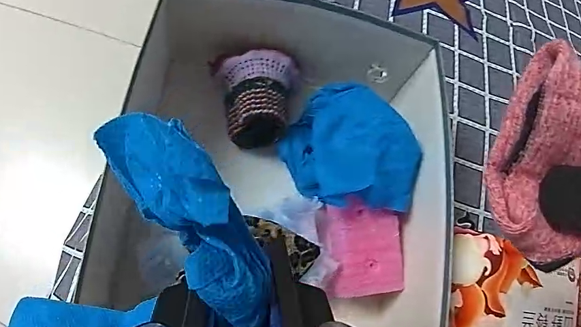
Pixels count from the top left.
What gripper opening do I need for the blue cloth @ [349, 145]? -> 0.097 meters
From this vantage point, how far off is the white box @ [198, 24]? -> 0.297 meters
